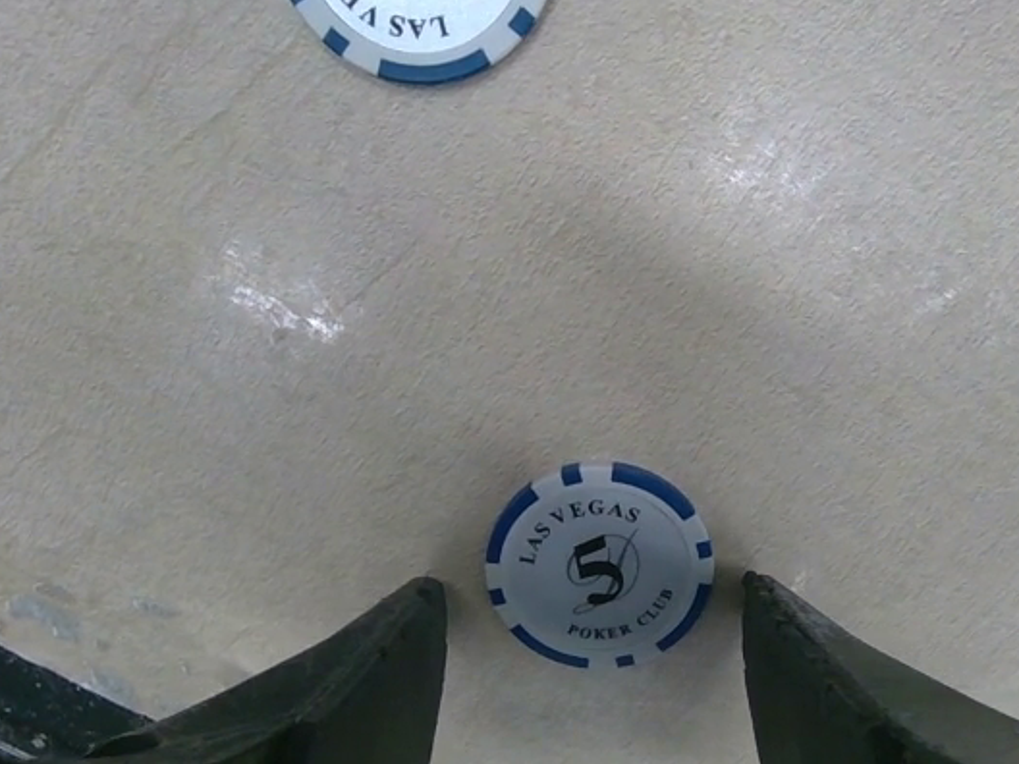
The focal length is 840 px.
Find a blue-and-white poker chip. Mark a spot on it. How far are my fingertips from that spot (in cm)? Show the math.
Where the fingertips would meet: at (593, 604), depth ≈ 14.8 cm
Blue-and-white poker chip: at (597, 548), depth ≈ 14.7 cm
Forward = object depth - fingertip depth = 14.7 - 14.8 = -0.1 cm
Right of the fingertips ≈ 0.1 cm
Down from the fingertips ≈ -1.0 cm
Distance = √(forward² + right² + down²) = √((-0.1)² + 0.1² + (-1.0)²) = 1.0 cm
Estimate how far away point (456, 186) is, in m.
0.13
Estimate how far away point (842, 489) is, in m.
0.14
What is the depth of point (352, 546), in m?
0.15
